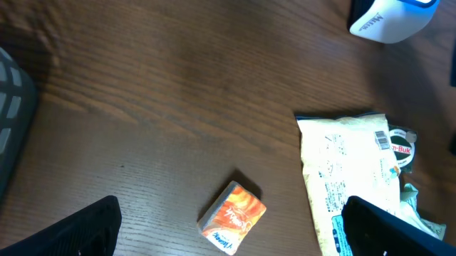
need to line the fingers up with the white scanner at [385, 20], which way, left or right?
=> right
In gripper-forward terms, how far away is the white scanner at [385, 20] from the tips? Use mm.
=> 264 mm
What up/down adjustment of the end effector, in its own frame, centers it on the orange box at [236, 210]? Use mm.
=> 138 mm down
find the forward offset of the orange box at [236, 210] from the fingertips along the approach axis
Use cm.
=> 13.4 cm
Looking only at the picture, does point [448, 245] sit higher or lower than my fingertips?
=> lower
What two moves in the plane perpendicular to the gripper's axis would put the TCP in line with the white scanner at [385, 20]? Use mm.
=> 206 mm to the right, 67 mm up
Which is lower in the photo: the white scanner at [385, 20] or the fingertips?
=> the fingertips
